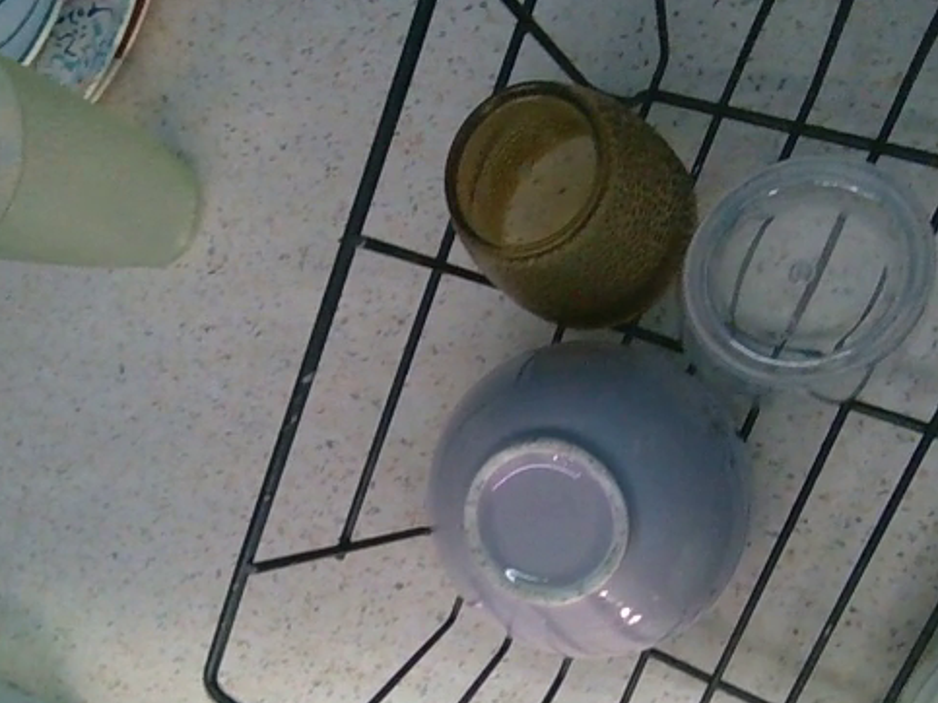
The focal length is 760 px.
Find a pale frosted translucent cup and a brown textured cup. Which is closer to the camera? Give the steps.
Pale frosted translucent cup: at (12, 169), depth ≈ 28.1 cm
Brown textured cup: at (569, 197), depth ≈ 20.6 cm
Compare the depths: 20.6 < 28.1
Closer: brown textured cup
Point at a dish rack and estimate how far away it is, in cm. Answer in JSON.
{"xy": [927, 430], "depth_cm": 24.6}
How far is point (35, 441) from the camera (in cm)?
44.9
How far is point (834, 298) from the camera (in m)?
0.185
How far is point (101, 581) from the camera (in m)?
0.435
